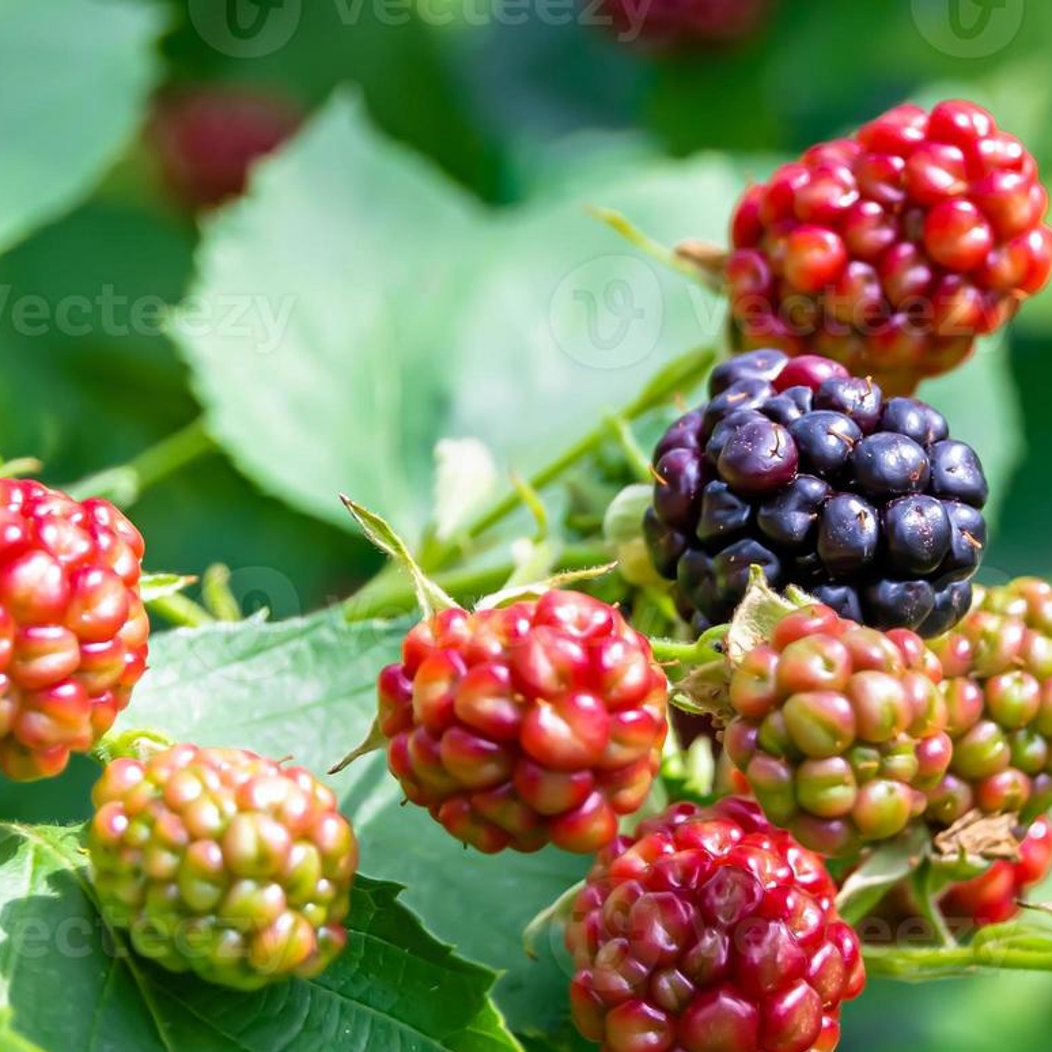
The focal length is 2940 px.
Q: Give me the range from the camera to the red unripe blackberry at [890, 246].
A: around 7.9 in
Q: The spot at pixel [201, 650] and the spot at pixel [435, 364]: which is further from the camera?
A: the spot at pixel [435, 364]
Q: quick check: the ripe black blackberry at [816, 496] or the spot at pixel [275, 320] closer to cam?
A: the ripe black blackberry at [816, 496]
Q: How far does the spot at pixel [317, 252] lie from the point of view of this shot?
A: around 11.1 in
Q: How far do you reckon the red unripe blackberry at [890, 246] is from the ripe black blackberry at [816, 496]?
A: around 1.0 in
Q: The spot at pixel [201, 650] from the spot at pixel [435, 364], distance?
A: around 3.5 in
